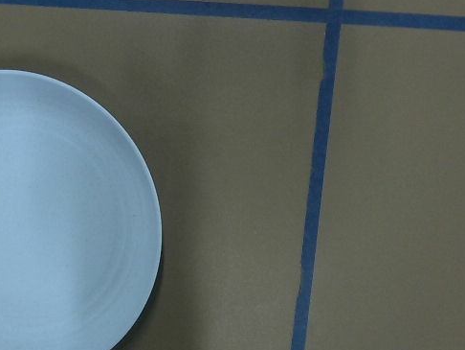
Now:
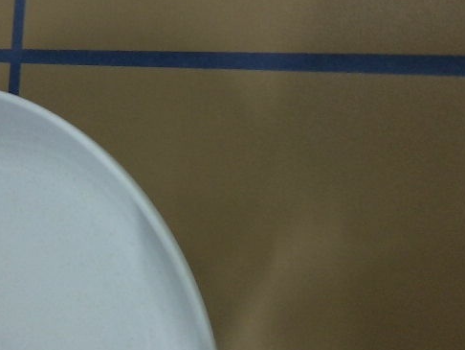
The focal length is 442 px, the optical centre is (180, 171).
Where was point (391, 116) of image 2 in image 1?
[125, 40]
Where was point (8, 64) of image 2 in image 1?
out of view
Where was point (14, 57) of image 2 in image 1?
out of view
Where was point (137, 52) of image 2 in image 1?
out of view
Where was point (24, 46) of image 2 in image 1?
out of view
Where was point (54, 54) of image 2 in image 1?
out of view
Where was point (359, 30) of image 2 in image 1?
out of view
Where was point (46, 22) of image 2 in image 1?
out of view
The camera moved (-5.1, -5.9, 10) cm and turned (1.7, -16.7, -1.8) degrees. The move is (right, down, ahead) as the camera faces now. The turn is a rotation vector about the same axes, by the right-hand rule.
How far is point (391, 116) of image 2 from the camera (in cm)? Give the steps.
Match in image 1: (125, 40)
Lens distortion: small
Corrected for the turn = (125, 40) rotated by (-1.7, 16.7, 1.8) degrees = (259, 54)
Shift in x = 259 - 391 = -132 px
Pixels from centre = 259 - 180 = 79 px
Depth = (focal length * move right - pixels from centre * move ahead) / shift = (442 * (-5.1) - 79 * 10) / (-132) = (-2254.2 - 790) / (-132) = -3044.2 / (-132) = 23.1 cm
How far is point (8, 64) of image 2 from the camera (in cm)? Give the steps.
Match in image 1: out of view, so can't triangulate
Depth ~ 32.5 cm
